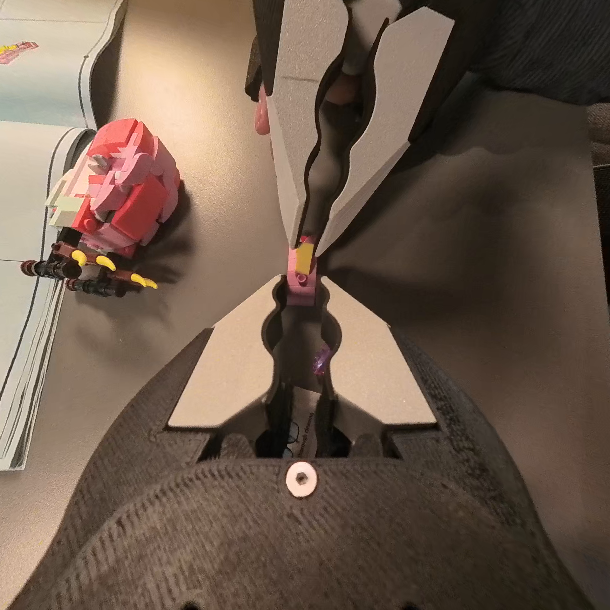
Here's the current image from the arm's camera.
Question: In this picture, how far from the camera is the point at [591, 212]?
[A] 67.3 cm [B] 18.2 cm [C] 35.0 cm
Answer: [B]

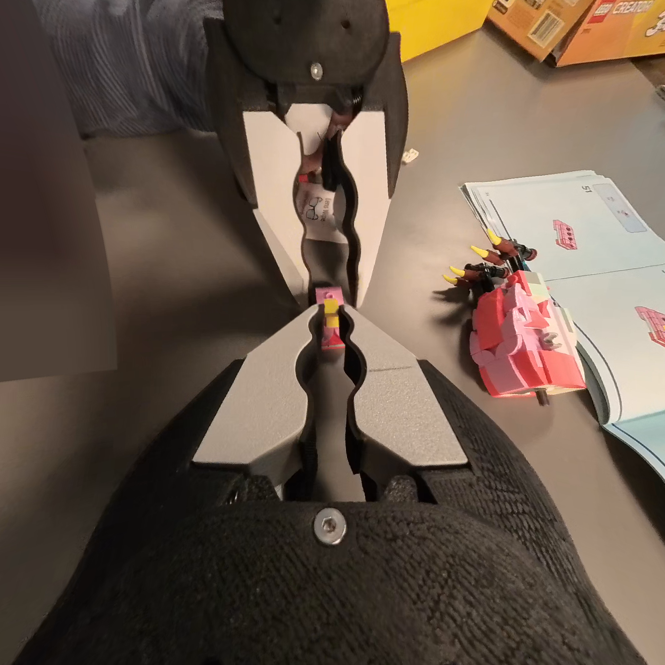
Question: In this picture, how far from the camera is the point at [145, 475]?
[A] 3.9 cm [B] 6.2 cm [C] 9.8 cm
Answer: [B]

